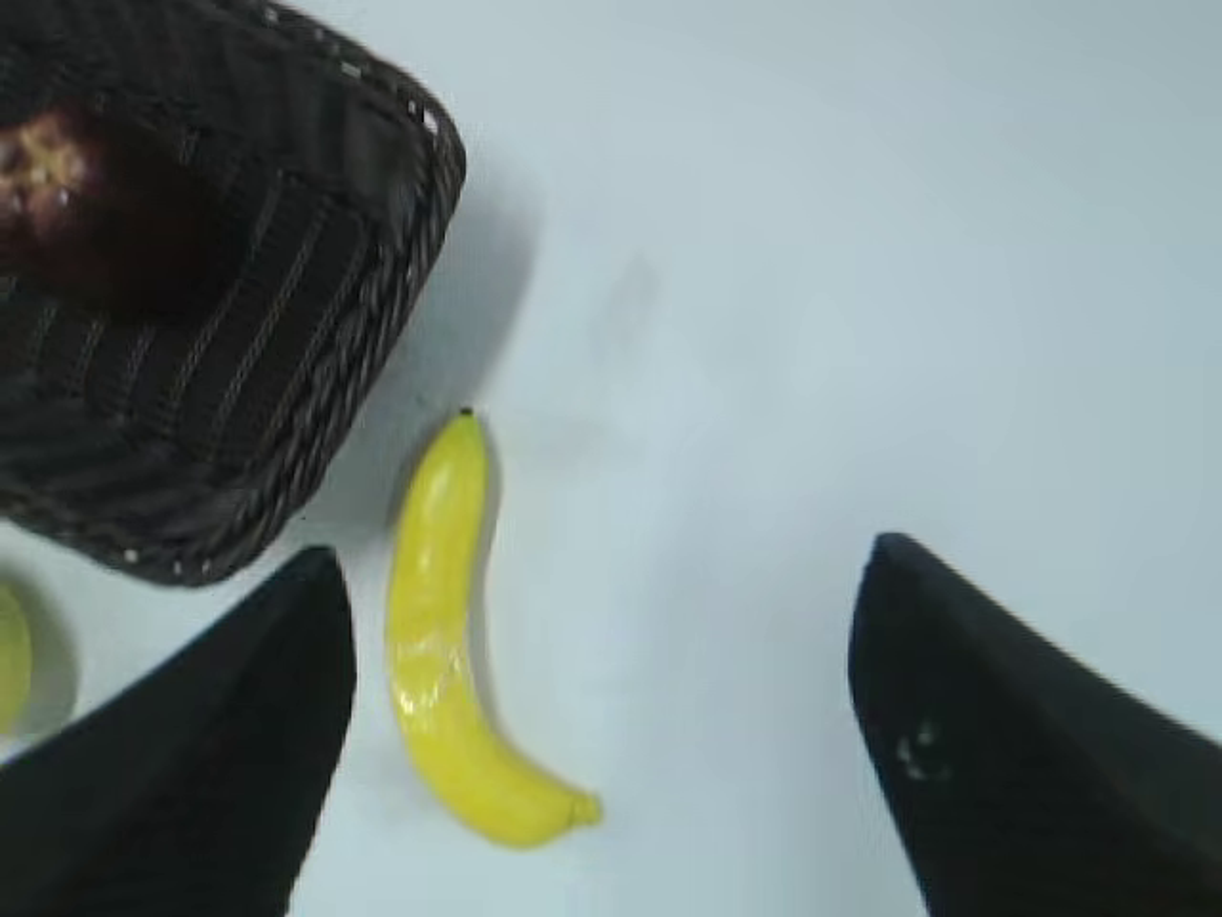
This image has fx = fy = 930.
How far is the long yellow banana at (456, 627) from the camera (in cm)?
37.9
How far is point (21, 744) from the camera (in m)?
0.39
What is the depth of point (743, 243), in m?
0.42
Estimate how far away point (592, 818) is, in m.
0.40
